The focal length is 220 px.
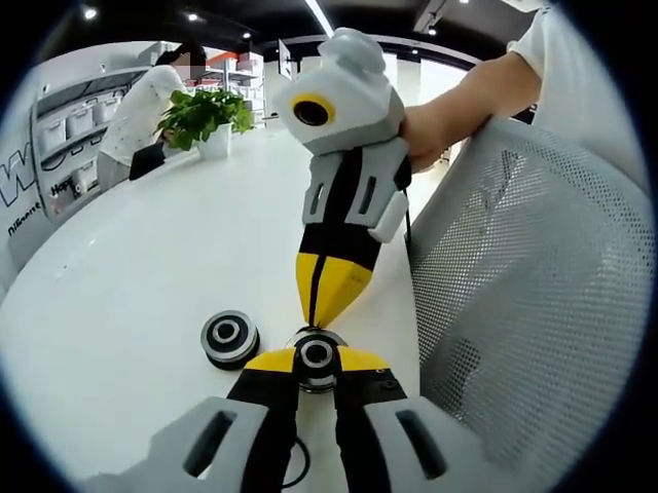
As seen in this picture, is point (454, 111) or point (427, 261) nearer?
point (454, 111)

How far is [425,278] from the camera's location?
0.22 metres

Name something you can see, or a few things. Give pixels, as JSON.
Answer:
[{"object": "dark rubber ring", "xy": [319, 336]}]

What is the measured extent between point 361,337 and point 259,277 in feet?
0.36

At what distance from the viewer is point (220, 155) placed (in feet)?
2.22

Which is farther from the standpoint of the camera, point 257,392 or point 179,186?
point 179,186

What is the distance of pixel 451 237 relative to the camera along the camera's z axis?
0.20 m

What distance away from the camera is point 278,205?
32.6cm

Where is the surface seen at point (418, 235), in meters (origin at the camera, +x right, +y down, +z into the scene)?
(0.115, -0.017, 0.250)

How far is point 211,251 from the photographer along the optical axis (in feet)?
0.78

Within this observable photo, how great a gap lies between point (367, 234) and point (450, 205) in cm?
14.9

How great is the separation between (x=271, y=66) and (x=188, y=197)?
5.92 meters

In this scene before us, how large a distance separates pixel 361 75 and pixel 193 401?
0.23m

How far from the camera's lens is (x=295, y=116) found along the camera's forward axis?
11.9cm

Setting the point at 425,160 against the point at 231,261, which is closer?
the point at 425,160

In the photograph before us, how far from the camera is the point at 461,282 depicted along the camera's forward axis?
0.564 ft

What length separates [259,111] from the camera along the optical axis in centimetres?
374.6

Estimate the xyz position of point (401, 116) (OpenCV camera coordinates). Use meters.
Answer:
(0.053, -0.093, 0.124)
